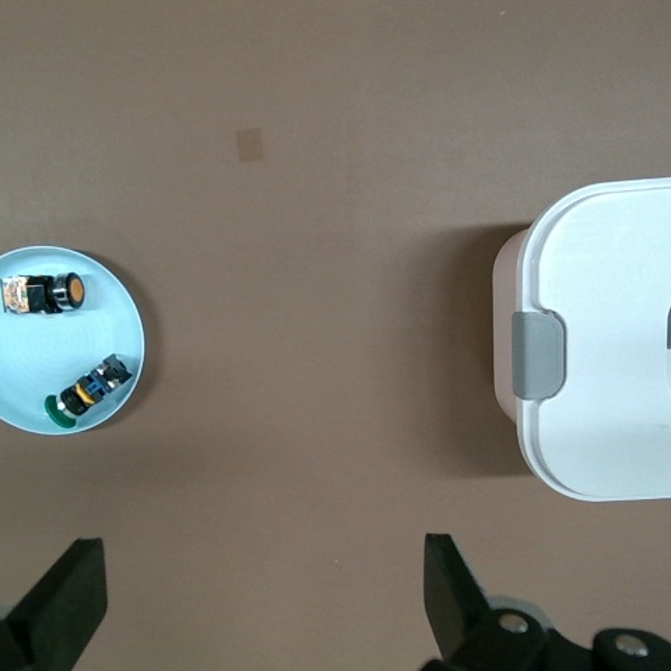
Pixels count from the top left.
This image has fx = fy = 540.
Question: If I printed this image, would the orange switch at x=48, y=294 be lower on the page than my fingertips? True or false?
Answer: false

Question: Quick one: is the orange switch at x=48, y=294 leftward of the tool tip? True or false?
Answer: true

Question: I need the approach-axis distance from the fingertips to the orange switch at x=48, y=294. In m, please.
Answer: 0.349 metres

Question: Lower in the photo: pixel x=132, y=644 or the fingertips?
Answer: pixel x=132, y=644

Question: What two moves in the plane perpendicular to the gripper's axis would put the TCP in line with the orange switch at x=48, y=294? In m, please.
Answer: left by 0.228 metres and up by 0.076 metres

